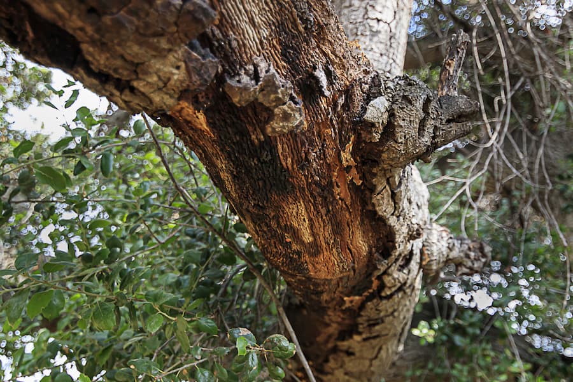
* **width of the small branch growing from trunk seen at <452, 252> in scene:** 3 inches.
* **the green leaf seen at <182, 333> major axis length:** 2 inches.
* **est. distance the green leaf seen at <182, 333> to the small branch growing from trunk seen at <452, 252>:** 21 inches.
